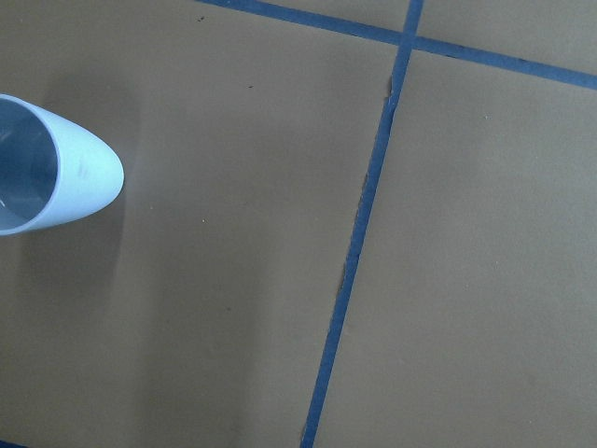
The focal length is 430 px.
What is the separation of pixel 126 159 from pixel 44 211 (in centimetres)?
11.0

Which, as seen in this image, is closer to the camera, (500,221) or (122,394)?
(500,221)

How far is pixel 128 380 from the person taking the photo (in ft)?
1.16

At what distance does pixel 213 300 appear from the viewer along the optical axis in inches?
13.63

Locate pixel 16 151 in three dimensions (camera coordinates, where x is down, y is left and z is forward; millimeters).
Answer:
(-49, 196, 298)

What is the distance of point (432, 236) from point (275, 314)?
0.452ft

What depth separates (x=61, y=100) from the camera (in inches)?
13.45

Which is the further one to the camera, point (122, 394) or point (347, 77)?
point (122, 394)

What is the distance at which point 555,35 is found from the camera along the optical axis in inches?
12.72

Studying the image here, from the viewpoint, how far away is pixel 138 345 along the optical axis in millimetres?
351

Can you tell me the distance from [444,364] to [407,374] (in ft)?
0.10

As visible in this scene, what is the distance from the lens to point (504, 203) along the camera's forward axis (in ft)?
1.09

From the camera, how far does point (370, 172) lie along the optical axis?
0.34m

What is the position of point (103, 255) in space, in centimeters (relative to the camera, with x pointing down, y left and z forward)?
(2.6, 15.9, 34.8)

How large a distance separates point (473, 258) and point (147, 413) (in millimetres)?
291

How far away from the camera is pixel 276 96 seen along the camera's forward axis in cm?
33.4

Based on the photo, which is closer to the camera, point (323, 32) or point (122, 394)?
point (323, 32)

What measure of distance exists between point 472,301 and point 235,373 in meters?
0.20

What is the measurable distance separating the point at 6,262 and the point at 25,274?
18 mm

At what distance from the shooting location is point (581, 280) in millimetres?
333

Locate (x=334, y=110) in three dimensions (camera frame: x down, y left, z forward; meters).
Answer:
(-0.086, -0.027, 0.333)
